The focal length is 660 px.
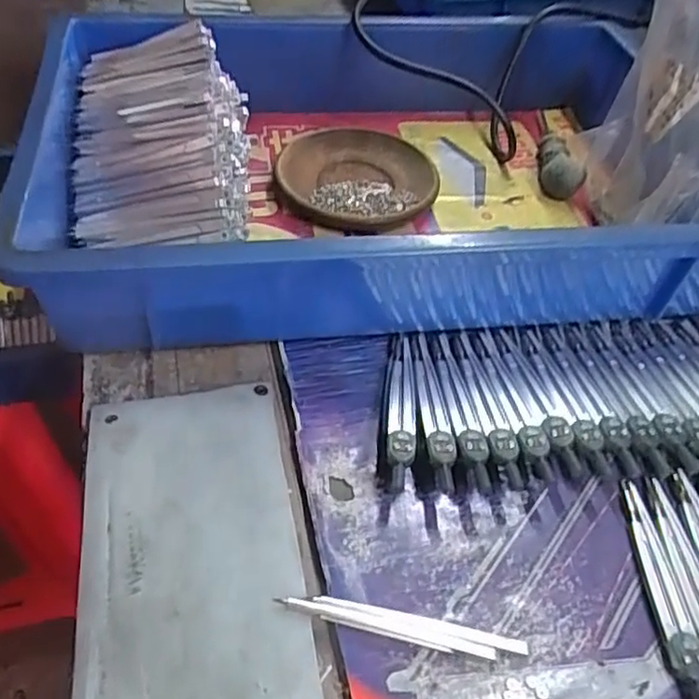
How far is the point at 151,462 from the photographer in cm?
31.3

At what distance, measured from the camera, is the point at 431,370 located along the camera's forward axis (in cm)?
36.9

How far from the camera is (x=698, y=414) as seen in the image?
35.1cm

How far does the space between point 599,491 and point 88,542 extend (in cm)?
24.7

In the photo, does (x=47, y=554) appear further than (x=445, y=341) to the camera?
Yes

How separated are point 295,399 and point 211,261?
0.287 ft

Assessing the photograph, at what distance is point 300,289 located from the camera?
0.345 metres

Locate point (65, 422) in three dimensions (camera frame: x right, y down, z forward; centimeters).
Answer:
(-30.5, 7.8, 69.2)

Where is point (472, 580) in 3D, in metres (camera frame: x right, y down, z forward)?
(0.056, 0.105, 0.295)

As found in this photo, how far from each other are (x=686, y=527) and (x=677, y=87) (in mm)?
266

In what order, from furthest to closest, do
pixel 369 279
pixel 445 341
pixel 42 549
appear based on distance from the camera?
1. pixel 42 549
2. pixel 445 341
3. pixel 369 279

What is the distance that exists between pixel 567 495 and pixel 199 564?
18.3 cm

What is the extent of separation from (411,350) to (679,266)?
0.513ft

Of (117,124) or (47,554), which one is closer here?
(117,124)

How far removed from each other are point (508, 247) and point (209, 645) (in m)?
0.238

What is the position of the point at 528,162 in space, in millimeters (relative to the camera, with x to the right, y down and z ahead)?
(141, -147, 534)

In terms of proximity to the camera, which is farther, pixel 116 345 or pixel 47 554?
pixel 47 554

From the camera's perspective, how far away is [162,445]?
0.320 m

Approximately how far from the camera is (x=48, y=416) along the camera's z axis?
68.7 centimetres

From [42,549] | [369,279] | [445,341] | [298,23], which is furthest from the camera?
[42,549]

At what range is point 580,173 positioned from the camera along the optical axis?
488 millimetres

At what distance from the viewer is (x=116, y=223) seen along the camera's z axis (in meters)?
0.391

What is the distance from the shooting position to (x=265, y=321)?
36.4 cm
